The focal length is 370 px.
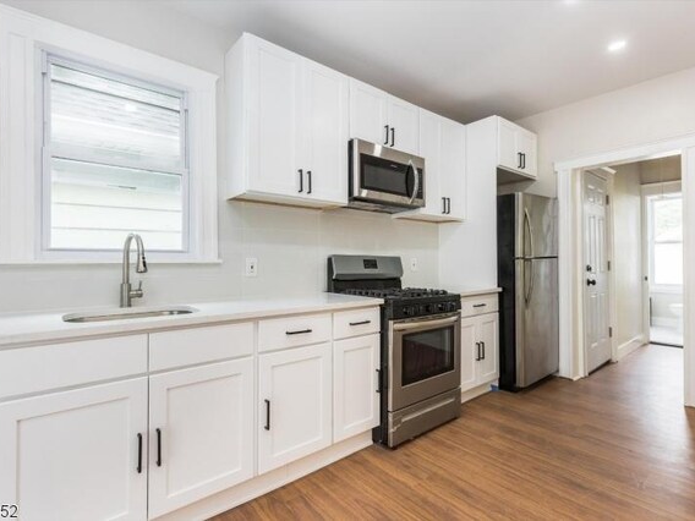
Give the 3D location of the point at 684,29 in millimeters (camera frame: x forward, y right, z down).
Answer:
(2475, 2211, -1513)

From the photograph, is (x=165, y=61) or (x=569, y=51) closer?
(x=165, y=61)

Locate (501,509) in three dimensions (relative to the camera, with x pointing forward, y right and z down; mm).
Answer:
(1749, 715, 1160)

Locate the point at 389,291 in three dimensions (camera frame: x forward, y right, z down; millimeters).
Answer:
(2747, 310, 230)

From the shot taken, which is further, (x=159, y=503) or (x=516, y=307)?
(x=516, y=307)

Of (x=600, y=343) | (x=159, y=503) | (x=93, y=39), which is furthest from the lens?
(x=600, y=343)

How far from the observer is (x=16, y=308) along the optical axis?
67.0 inches

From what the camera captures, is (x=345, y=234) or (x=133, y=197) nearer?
(x=133, y=197)

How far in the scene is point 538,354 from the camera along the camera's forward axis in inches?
135

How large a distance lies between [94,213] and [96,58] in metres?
0.80

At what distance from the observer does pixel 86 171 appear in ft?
6.43

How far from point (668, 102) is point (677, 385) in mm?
2499

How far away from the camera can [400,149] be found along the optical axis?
2.97 meters

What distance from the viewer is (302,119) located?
236 cm

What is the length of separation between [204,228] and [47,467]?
1345 mm

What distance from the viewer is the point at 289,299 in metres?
2.40

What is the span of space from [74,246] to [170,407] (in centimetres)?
102

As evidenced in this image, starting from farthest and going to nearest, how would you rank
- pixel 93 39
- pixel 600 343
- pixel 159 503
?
pixel 600 343 → pixel 93 39 → pixel 159 503

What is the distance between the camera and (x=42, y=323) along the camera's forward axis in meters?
1.44

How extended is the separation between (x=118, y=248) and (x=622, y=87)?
4145 mm

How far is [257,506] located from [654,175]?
239 inches

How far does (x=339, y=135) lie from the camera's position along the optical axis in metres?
2.55

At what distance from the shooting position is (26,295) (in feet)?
5.68
